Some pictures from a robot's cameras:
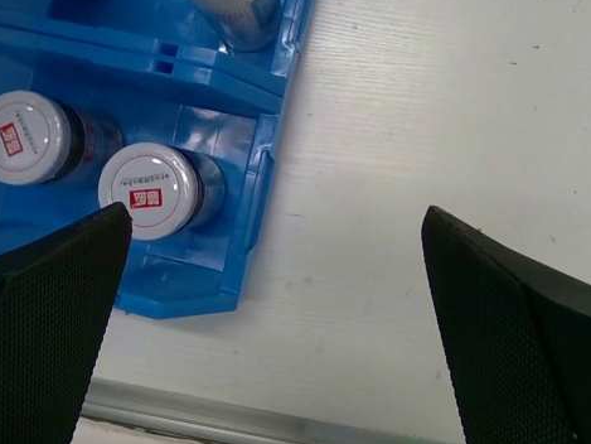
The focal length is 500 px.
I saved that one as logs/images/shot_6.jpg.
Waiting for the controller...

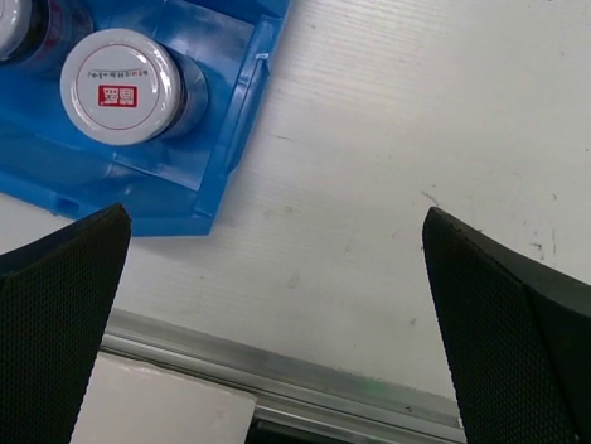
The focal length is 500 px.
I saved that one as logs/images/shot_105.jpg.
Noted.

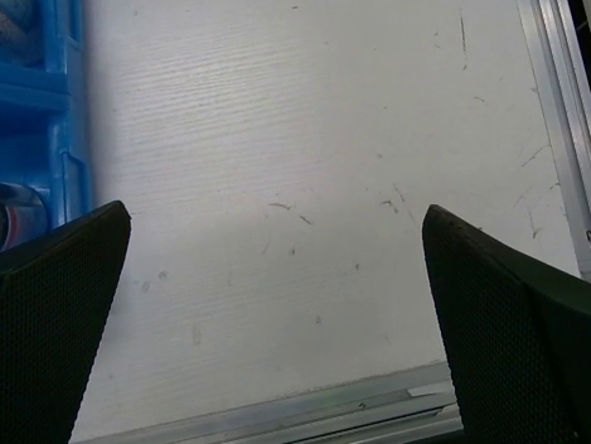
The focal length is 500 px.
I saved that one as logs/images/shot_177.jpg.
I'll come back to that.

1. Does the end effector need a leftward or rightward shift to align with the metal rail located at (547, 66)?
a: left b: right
b: right
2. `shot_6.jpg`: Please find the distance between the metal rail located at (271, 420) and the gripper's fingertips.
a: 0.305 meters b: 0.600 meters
a: 0.305 meters
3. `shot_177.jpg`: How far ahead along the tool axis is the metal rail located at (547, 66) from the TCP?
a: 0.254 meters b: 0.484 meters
a: 0.254 meters
